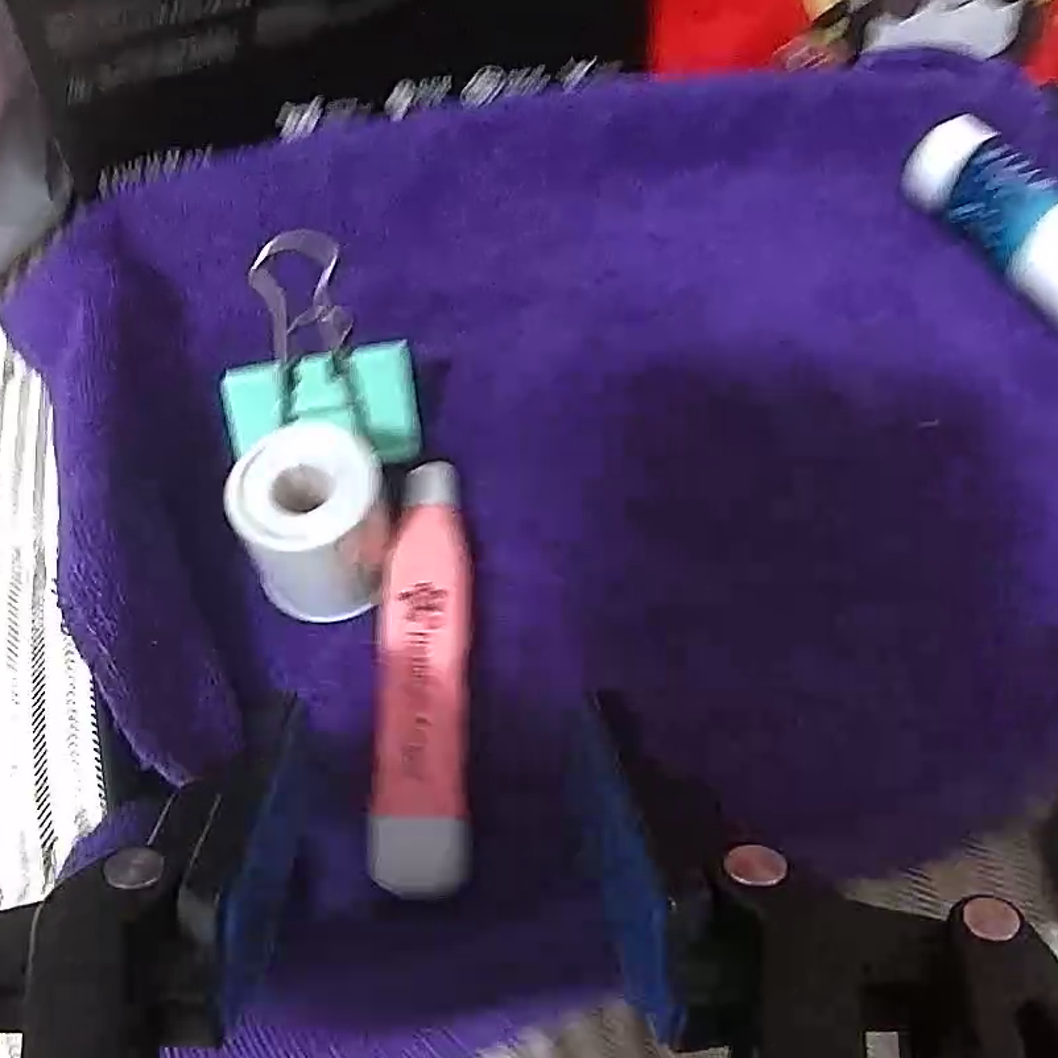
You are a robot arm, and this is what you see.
[request] Reading the image from left to right, which do you come to first, the blue-white bottle located at column 979, row 184 or the white tape roll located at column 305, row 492?
[reply] the white tape roll
[request] Suppose the blue-white bottle located at column 979, row 184 got nudged directly toward the white tape roll. Would it move to the right or left in the image?
[reply] left
[request] Relative to the purple towel located at column 788, row 480, is steering to the right a move away from or toward it?
[reply] toward
[request] Suppose the robot wants the purple towel located at column 788, row 480 to leave its view as fast as possible. Should it rotate the camera right or left?
[reply] left
